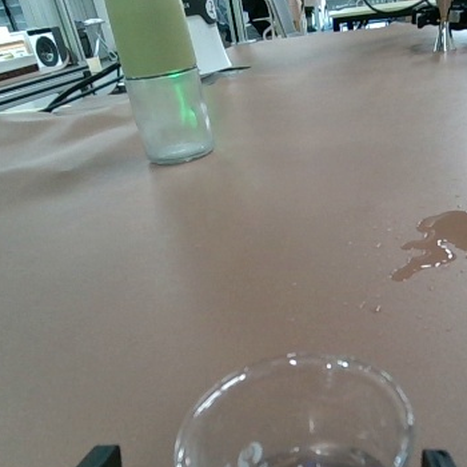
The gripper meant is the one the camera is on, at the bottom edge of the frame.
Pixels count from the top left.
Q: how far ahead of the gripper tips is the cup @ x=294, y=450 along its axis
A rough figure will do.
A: 1 centimetre
